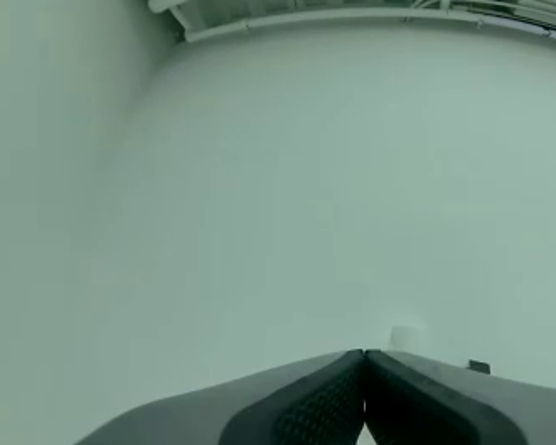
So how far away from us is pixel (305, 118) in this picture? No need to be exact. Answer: 85cm
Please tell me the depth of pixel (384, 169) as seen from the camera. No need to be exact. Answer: 67cm
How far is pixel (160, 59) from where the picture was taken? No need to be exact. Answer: 142cm
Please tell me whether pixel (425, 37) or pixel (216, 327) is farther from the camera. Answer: pixel (425, 37)
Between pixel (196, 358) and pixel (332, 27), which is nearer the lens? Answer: pixel (196, 358)
